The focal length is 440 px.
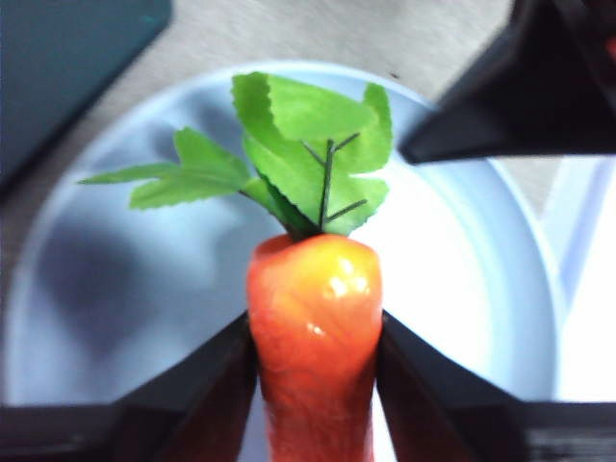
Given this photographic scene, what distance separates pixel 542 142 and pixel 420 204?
98 mm

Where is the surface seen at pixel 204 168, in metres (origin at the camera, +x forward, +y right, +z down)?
(0.130, -0.033, -0.019)

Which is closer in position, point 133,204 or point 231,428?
point 231,428

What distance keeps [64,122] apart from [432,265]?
0.205 metres

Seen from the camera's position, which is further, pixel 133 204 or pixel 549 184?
pixel 549 184

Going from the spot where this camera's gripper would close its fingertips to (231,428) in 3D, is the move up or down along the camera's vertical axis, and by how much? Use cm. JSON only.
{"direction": "down", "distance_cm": 1.8}

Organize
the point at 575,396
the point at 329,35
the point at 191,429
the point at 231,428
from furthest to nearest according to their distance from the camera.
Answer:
1. the point at 329,35
2. the point at 575,396
3. the point at 231,428
4. the point at 191,429

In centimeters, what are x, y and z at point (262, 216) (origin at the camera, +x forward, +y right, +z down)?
(23.3, -2.8, -0.8)

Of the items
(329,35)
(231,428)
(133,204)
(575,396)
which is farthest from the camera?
(329,35)

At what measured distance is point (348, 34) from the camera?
28.2 cm

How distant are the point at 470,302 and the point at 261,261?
174 millimetres

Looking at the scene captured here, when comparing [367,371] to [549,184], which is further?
[549,184]

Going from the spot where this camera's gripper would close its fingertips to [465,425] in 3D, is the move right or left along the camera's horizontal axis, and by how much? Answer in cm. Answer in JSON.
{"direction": "right", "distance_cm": 2.4}

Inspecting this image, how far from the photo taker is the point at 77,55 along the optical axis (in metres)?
0.230

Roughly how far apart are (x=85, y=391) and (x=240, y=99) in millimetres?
152

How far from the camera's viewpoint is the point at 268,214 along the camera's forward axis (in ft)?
0.769

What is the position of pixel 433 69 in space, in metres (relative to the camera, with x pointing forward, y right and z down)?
(0.293, 0.079, -0.108)

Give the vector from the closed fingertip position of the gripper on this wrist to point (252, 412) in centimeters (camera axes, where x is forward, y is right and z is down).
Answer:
(7.3, -2.9, 5.8)

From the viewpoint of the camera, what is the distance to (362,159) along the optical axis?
11.1 centimetres

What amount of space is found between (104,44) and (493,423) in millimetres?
256

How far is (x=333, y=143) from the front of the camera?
0.104 meters

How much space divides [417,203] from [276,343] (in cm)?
17.0

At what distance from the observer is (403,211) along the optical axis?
24.7 centimetres

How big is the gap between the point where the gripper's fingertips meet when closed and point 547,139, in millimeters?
103

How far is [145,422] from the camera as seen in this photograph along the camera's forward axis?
0.203ft

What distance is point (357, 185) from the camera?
0.361 feet

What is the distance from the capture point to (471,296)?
0.244m
